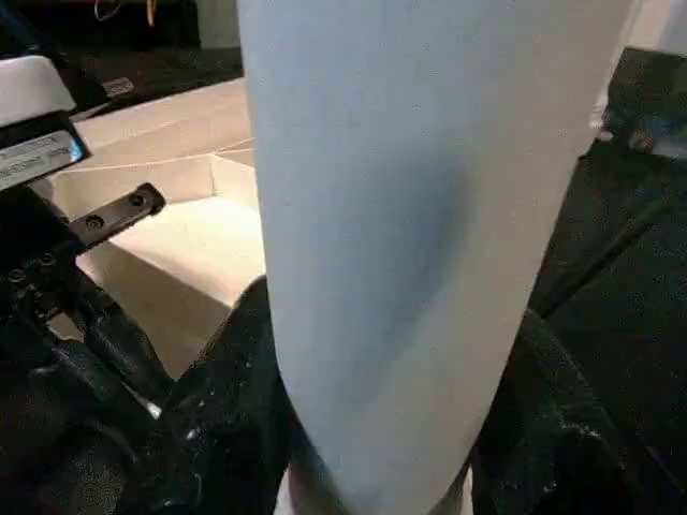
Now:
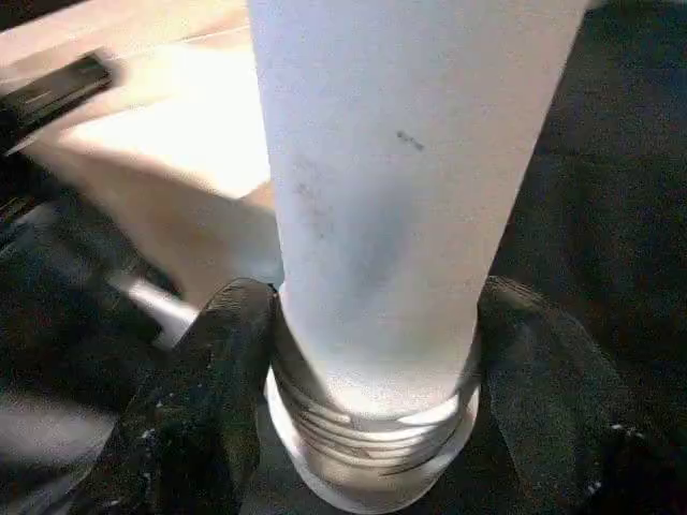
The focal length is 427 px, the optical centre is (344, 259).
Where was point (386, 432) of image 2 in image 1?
out of view
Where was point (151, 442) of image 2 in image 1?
on the gripper
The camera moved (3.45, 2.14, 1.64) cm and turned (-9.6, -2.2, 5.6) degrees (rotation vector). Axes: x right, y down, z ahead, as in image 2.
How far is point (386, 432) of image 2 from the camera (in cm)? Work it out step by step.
Same point in image 1: out of view, so can't triangulate
Estimated depth ≈ 8.7 cm
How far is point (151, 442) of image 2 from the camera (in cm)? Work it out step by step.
Same point in image 1: it moves with the camera, so can't triangulate
Estimated depth ≈ 5.8 cm
